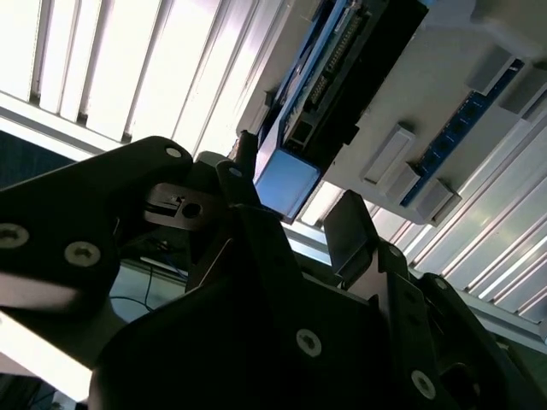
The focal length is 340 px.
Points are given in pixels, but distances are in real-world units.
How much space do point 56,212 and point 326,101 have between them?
0.098m

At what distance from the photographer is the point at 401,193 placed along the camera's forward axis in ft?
0.954

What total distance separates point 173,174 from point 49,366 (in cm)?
5.8

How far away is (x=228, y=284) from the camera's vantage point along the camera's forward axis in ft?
0.267

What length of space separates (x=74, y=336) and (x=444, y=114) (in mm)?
297

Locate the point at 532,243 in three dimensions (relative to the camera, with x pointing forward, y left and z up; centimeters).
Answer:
(34.9, -27.1, -4.2)

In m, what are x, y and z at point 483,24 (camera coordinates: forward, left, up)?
(0.127, -0.080, 0.068)

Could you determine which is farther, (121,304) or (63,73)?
(121,304)

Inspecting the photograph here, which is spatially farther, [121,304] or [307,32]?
[121,304]

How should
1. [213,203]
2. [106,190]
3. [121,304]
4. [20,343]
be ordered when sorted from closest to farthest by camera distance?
[20,343] < [106,190] < [213,203] < [121,304]

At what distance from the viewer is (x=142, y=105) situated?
0.942 ft

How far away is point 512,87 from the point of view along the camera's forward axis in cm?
26.4

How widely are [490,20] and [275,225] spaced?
11.3cm

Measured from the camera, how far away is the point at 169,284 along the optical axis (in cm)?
131.9

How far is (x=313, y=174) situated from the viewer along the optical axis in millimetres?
141

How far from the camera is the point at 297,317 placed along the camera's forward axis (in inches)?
2.76

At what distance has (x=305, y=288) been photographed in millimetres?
81

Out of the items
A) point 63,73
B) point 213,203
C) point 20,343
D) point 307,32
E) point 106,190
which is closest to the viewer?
point 20,343

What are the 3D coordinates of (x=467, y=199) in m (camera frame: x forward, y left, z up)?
(0.324, -0.189, 0.003)

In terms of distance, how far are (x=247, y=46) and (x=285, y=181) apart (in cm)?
16.5

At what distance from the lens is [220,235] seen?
99 millimetres

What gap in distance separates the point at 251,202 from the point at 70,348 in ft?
0.199
